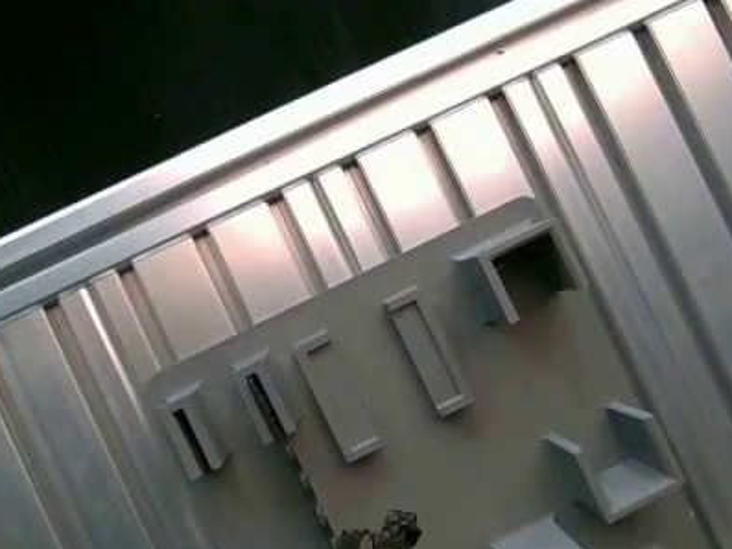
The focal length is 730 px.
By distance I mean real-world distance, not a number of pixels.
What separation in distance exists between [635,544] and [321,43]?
3.250 ft

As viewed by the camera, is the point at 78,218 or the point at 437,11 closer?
the point at 78,218

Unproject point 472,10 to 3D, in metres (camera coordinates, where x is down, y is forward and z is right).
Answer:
(-0.434, 1.204, 0.174)

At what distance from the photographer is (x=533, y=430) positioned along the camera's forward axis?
0.35 metres

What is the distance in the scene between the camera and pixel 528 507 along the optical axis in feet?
1.15

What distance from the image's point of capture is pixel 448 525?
1.136ft

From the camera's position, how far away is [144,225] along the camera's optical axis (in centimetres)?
34.8

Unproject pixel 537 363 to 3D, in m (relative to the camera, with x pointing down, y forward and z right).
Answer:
(0.042, 0.352, 0.081)

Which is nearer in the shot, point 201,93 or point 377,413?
point 377,413

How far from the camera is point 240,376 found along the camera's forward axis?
12.54 inches

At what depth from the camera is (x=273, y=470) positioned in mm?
341

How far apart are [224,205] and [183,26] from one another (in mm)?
929

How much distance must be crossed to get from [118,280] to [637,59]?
277 mm

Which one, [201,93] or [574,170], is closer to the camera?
[574,170]

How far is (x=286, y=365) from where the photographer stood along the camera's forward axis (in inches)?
13.44

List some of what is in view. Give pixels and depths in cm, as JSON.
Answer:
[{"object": "holder plate", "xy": [476, 430], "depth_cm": 34.8}, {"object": "thin dark strip", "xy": [292, 455], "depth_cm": 33.6}]

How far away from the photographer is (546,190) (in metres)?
0.36

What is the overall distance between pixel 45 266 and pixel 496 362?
222 mm
